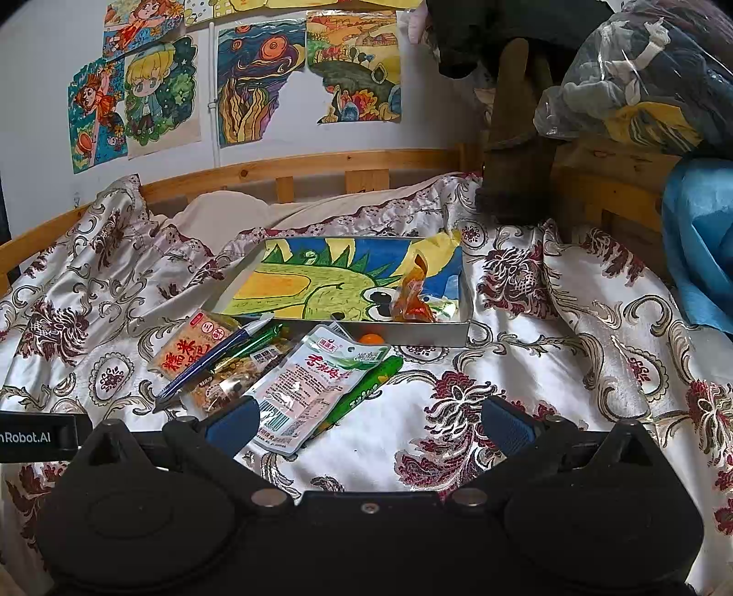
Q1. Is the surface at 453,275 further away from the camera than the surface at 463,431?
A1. yes

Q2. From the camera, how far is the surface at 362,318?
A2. The picture puts the surface at 362,318 at a depth of 456 mm.

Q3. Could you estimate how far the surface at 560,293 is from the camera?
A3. The surface at 560,293 has a depth from the camera of 366 mm.

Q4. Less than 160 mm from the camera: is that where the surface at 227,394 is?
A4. no

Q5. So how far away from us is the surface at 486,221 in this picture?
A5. The surface at 486,221 sits 617 mm from the camera.

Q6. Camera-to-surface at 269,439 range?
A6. The surface at 269,439 appears at a camera distance of 282 mm.

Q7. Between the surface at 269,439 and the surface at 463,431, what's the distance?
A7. From the surface at 269,439 to the surface at 463,431 it is 170 mm.

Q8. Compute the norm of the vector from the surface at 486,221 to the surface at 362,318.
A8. A straight line from the surface at 486,221 to the surface at 362,318 would be 339 mm long.

